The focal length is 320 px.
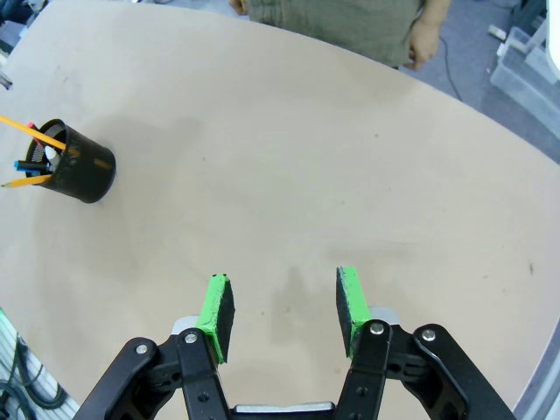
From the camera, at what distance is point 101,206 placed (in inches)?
14.59

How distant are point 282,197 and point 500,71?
5.194 feet

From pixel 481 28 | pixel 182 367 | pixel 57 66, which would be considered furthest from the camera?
pixel 481 28

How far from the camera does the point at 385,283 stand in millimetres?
305

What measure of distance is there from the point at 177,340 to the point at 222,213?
253 millimetres

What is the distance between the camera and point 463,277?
0.293 meters

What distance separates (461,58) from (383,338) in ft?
5.728

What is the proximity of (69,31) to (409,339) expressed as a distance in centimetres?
73.6

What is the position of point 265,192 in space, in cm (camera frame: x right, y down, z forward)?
(-1.7, -2.7, 34.0)

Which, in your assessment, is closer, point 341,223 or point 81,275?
point 341,223

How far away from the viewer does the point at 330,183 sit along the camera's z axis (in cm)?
33.1

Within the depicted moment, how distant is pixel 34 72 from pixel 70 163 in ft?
1.320

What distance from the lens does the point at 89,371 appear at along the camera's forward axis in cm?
33.5

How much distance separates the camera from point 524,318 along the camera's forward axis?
0.888ft

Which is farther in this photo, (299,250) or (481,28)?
(481,28)

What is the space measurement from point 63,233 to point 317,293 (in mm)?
353

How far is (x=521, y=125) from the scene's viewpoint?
1221 mm

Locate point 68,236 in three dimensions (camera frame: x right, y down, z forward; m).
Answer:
(-0.295, 0.027, 0.372)

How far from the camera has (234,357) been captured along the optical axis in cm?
31.4

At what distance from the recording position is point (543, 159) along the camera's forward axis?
0.966 feet

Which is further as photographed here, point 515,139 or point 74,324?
point 74,324

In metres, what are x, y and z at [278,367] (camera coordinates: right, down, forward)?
(-0.003, 0.157, 0.306)

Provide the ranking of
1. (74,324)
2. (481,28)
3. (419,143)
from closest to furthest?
(419,143) → (74,324) → (481,28)
